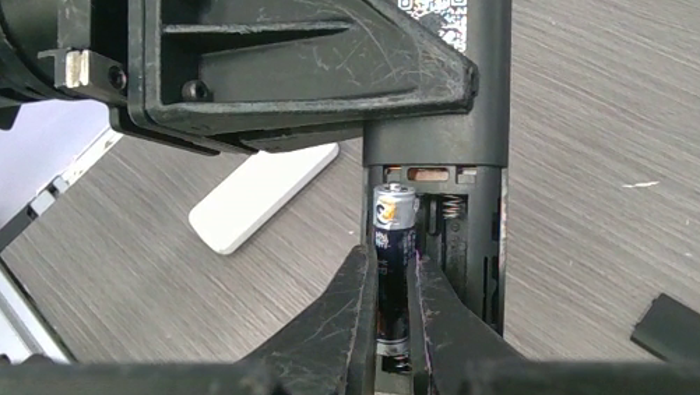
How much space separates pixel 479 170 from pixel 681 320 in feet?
0.962

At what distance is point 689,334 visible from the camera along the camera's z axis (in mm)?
361

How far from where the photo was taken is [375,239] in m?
0.149

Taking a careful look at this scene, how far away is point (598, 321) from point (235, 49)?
0.320 metres

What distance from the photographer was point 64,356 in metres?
0.511

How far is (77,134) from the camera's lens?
67.3 centimetres

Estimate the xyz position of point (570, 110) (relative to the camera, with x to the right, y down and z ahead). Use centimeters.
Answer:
(17.8, -7.0, 47.2)

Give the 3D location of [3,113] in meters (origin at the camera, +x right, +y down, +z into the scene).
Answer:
(-0.134, -0.033, 0.247)

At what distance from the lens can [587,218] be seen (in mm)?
425

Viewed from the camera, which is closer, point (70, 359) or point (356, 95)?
point (356, 95)

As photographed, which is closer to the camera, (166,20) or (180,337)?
(166,20)

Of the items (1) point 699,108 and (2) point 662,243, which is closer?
(2) point 662,243

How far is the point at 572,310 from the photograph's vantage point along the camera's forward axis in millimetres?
398

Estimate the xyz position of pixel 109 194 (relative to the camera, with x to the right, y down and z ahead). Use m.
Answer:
(-0.223, -0.002, 0.586)

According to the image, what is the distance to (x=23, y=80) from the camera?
0.203m

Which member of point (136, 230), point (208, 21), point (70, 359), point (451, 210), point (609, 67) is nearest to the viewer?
point (451, 210)

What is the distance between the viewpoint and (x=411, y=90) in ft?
0.500

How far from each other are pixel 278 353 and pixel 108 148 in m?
0.611

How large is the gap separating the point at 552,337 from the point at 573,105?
19.2cm

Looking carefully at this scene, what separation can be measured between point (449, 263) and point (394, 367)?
2.9 centimetres

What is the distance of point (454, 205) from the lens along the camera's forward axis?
5.95 inches

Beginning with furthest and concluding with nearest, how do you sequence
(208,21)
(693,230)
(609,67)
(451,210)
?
(609,67) → (693,230) → (208,21) → (451,210)

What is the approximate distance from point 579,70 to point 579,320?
0.705ft
